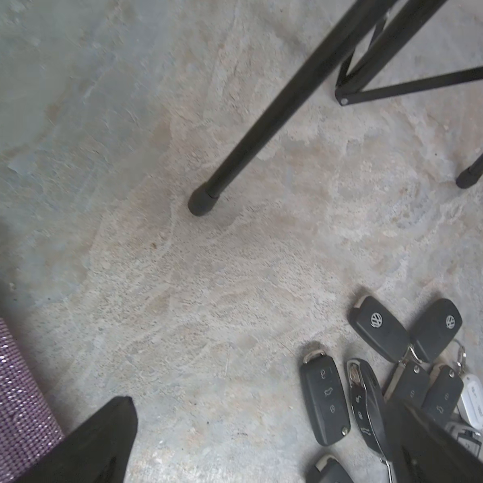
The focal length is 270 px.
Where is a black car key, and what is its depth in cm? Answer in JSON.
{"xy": [320, 381], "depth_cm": 22.2}
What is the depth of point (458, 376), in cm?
26.5
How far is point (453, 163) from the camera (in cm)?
31.1
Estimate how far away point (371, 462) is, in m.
0.24
